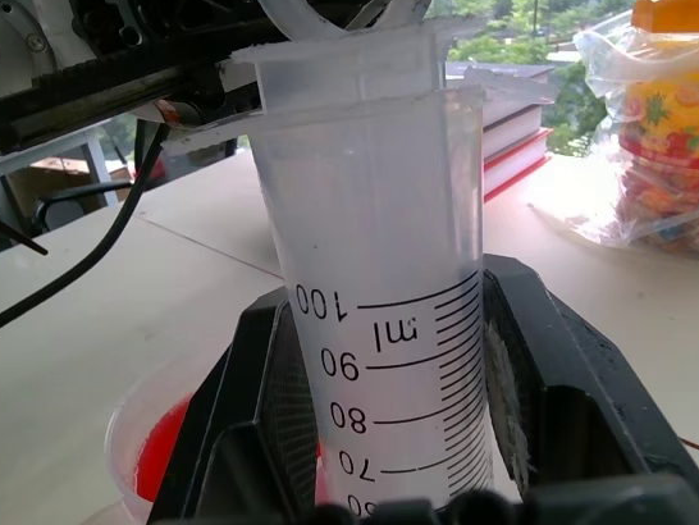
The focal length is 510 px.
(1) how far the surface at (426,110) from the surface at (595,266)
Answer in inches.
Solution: 15.7
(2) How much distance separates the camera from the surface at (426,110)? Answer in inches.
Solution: 2.6
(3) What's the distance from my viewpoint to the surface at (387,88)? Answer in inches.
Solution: 2.7
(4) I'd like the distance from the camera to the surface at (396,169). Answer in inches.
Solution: 2.7
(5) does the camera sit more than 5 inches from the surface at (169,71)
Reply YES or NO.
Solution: NO
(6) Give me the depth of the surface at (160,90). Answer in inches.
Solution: 4.3
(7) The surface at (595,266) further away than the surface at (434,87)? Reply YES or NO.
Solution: YES
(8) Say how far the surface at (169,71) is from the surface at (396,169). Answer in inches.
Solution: 2.4
